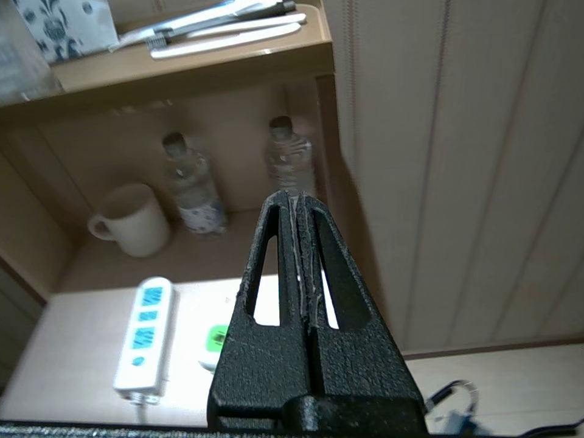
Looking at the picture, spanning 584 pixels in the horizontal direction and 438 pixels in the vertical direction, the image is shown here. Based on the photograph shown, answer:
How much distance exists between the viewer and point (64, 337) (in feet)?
1.935

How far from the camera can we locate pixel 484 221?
70.1 centimetres

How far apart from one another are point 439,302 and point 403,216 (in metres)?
0.279

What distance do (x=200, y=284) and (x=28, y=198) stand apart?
0.297 m

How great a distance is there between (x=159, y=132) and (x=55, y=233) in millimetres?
262

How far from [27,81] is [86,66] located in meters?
0.073

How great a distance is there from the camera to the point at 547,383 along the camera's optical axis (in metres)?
1.123

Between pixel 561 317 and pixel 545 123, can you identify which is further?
pixel 561 317

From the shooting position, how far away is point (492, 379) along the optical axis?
1.160m

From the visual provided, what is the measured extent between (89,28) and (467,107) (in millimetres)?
489

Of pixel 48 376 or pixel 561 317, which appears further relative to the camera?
pixel 561 317

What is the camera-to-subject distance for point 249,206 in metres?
0.680

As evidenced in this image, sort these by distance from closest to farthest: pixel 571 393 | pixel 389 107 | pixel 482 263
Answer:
pixel 389 107
pixel 482 263
pixel 571 393

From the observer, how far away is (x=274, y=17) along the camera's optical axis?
1.383ft

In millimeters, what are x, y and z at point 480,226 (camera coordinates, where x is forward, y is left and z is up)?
(705, -325, -13)

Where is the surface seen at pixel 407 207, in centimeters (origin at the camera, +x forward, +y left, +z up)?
(66.5, -19.0, 2.0)

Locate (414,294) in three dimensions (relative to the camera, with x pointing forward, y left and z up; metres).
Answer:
(0.829, -0.251, -0.155)

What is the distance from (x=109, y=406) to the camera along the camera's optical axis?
497 mm

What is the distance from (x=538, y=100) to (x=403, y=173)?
0.646 ft

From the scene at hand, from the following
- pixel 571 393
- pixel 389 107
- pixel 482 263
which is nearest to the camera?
pixel 389 107

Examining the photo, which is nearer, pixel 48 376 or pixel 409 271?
pixel 48 376

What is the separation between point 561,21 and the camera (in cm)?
48.6

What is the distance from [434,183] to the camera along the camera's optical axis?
0.634 meters
